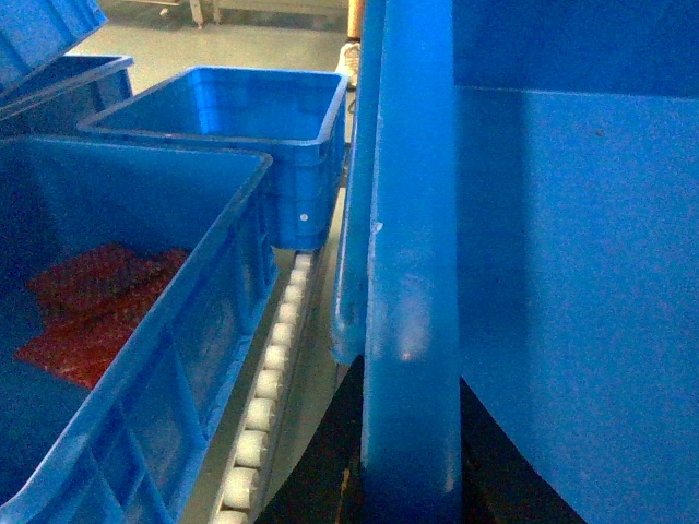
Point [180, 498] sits 34 cm from the camera.
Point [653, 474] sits 21 cm from the camera.
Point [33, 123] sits 64 cm from the camera.
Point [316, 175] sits 55 cm from the camera.
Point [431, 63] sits 10 cm from the camera.
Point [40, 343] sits 44 cm from the camera.
